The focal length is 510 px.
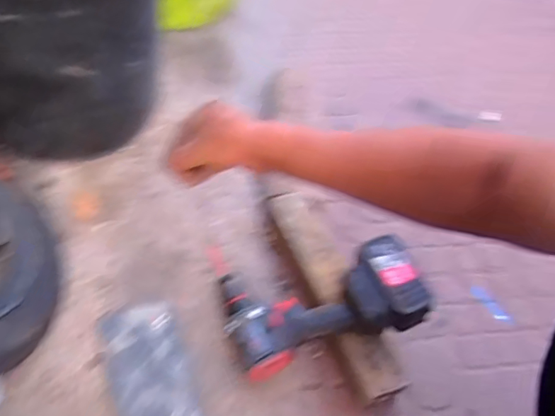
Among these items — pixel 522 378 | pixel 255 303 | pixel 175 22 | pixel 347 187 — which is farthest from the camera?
pixel 175 22

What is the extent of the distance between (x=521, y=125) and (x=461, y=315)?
1.616 feet

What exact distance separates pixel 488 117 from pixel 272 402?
747 mm

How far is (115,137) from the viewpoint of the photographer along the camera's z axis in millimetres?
776

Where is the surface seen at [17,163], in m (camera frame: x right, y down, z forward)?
(-0.398, -0.069, 0.754)

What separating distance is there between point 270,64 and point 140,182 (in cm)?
42.4

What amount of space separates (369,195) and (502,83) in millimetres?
857

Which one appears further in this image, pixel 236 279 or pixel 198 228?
pixel 198 228

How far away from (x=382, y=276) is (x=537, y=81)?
84.1cm

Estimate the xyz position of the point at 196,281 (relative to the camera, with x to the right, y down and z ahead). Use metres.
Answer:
(-0.114, 0.103, 0.709)

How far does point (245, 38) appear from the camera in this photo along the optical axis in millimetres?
1032

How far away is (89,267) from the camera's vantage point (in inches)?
26.48

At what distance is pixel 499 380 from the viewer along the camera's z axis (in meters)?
0.738

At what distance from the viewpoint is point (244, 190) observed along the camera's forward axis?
32.55 inches

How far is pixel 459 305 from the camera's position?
788 millimetres

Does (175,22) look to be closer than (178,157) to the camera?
No

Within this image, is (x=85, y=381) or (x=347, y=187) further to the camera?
(x=85, y=381)

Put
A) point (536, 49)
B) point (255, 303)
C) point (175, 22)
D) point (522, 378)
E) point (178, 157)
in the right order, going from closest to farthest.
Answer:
point (178, 157), point (255, 303), point (522, 378), point (175, 22), point (536, 49)

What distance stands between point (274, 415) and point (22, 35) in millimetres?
542

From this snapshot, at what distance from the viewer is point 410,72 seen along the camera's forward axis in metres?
1.145

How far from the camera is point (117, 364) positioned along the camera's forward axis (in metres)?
0.463

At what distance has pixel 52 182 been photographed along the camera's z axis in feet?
2.457

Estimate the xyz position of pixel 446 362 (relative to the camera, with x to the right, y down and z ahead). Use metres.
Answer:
(0.239, 0.219, 0.738)
